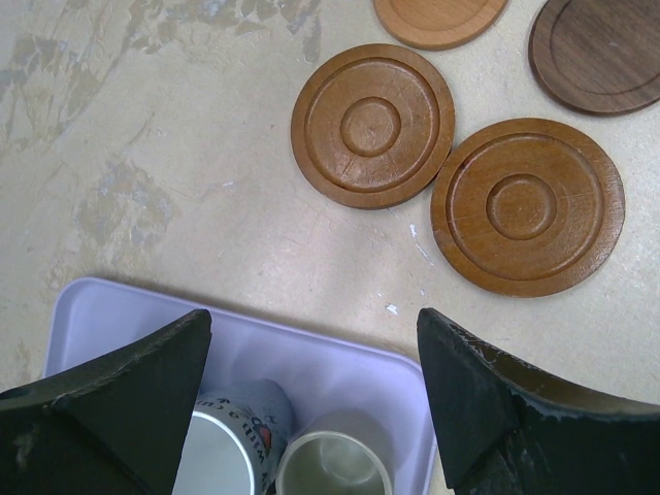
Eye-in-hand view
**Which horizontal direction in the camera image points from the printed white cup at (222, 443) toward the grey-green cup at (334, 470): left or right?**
right

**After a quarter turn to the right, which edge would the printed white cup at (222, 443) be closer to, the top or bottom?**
top

